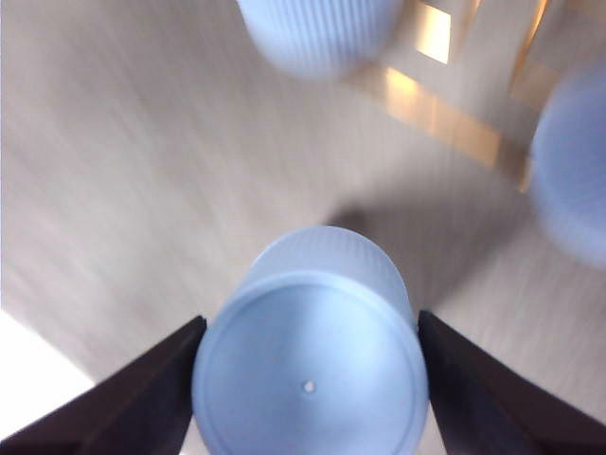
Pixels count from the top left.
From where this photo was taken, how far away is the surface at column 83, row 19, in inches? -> 10.9 inches
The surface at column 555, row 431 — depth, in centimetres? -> 6.8 centimetres
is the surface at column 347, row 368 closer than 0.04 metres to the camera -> No
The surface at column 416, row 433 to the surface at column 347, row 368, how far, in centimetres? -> 2.1 centimetres
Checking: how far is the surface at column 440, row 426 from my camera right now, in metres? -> 0.104 metres
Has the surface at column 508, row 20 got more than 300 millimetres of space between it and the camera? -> No
